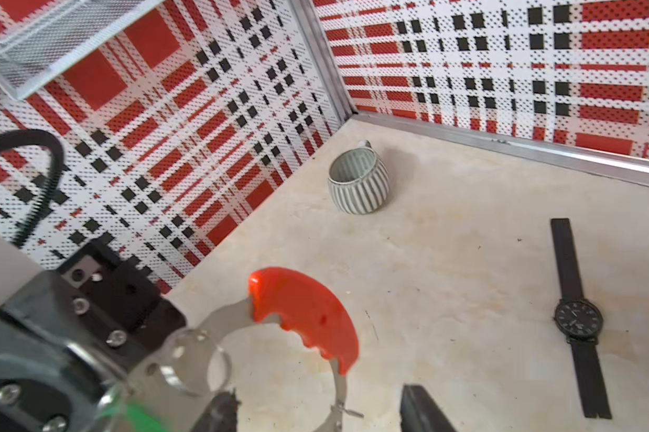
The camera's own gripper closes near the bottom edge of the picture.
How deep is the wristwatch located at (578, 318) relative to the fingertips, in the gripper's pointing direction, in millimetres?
Still 220 millimetres.
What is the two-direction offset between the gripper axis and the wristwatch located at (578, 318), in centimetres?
Move the gripper 26.7 centimetres right and 15.8 centimetres down.
